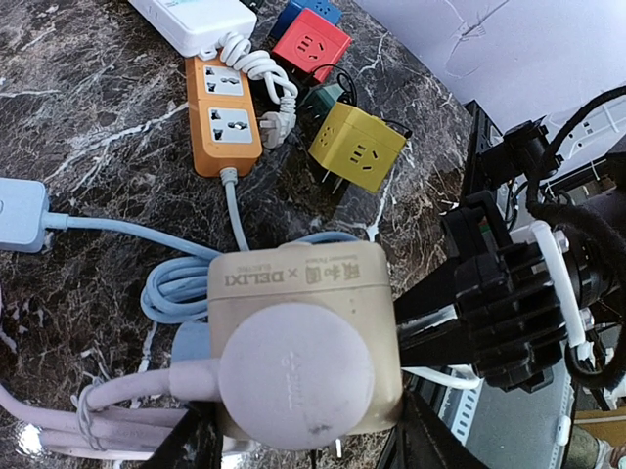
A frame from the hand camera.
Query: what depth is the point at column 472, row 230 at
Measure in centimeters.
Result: around 13.7 centimeters
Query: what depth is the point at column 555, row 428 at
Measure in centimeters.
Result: around 43.7 centimeters
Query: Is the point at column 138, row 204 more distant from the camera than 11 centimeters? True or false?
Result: true
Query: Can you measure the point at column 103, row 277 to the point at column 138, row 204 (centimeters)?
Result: around 6.0 centimeters
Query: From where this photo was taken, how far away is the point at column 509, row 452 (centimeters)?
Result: around 34.8 centimeters
